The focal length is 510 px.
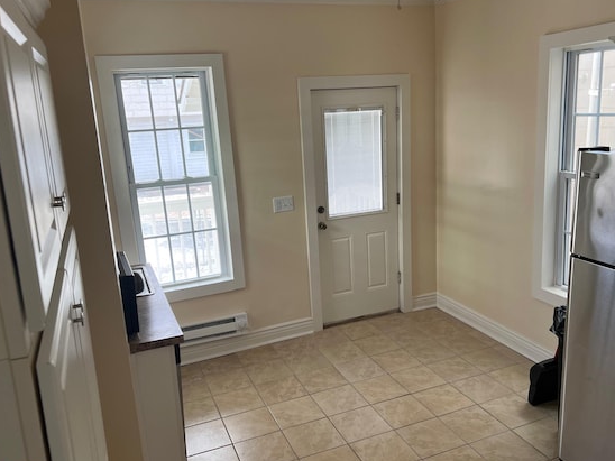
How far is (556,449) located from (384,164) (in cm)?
242

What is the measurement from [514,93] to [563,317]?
5.03ft

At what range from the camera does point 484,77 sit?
3.70m

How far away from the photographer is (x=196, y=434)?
3.03m

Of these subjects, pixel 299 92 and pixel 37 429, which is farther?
pixel 299 92

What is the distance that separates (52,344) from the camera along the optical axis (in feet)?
2.46

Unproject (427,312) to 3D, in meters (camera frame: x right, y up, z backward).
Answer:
(1.07, -0.73, -4.56)

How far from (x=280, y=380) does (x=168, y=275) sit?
1.11 metres

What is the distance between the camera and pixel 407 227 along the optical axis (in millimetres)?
4407

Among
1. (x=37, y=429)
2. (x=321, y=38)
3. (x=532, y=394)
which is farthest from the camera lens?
(x=321, y=38)

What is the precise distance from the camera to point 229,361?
3.89m

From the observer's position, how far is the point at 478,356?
12.3 feet

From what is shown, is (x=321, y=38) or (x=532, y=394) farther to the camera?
(x=321, y=38)

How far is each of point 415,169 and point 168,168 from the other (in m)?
2.03

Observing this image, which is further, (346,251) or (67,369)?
(346,251)

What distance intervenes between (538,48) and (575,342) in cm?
188

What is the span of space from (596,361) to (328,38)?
280 centimetres

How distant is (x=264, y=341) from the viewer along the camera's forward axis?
13.5ft

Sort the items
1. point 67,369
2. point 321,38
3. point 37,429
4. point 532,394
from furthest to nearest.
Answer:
point 321,38
point 532,394
point 67,369
point 37,429

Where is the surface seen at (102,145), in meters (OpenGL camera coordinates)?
(-1.34, 0.56, -3.36)

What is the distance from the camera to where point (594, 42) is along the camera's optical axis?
2.86m

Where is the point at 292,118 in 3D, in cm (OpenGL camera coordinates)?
(-11, 84, -383)

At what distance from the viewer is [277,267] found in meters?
4.05
